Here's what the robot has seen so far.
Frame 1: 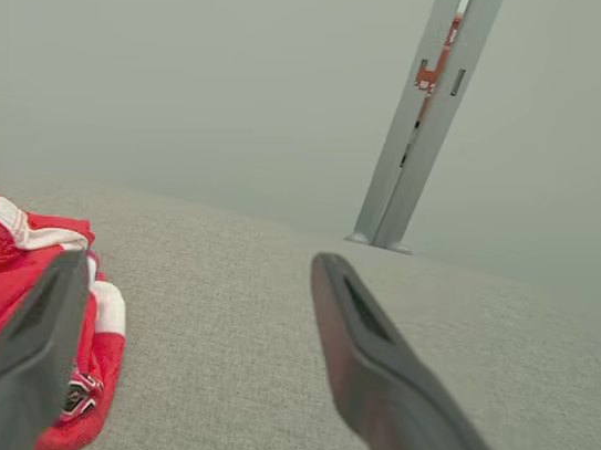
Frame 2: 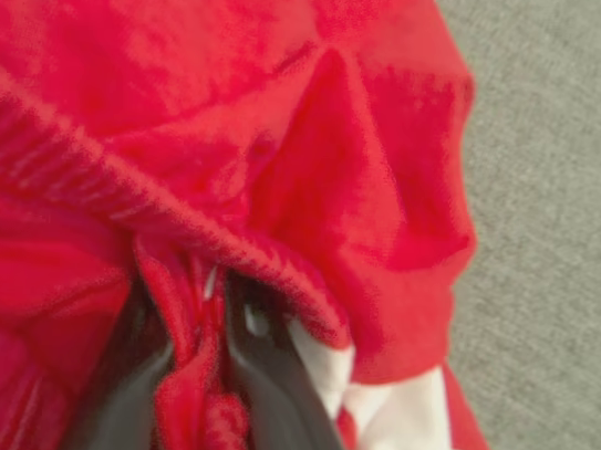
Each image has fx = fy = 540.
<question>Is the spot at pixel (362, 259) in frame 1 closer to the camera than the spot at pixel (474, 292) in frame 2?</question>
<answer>No</answer>
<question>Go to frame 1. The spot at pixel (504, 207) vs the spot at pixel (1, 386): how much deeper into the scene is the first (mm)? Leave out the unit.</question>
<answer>776</answer>
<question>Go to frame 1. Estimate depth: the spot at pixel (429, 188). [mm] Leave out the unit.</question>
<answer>829</answer>
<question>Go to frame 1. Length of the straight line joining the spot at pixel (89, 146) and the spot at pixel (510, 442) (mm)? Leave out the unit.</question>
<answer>663</answer>
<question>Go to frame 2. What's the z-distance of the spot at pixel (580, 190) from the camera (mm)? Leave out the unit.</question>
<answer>90</answer>
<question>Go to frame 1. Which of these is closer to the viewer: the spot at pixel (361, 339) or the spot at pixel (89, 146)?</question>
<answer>spot at pixel (361, 339)</answer>
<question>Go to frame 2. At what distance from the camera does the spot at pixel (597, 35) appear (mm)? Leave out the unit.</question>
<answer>100</answer>
